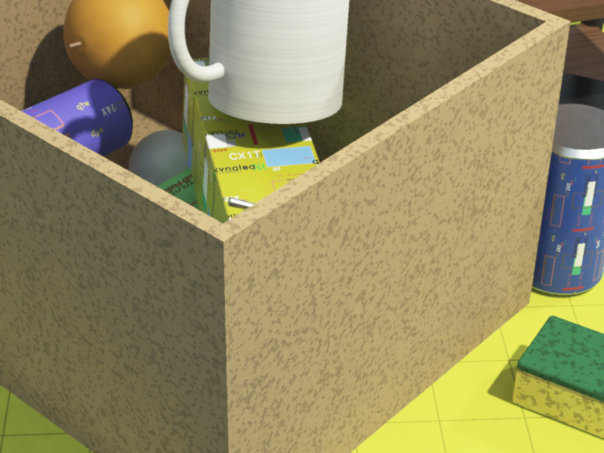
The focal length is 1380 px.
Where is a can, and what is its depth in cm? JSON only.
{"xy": [573, 205], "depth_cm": 91.7}
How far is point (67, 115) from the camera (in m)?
0.95
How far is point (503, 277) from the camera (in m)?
0.91
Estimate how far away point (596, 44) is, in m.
1.24
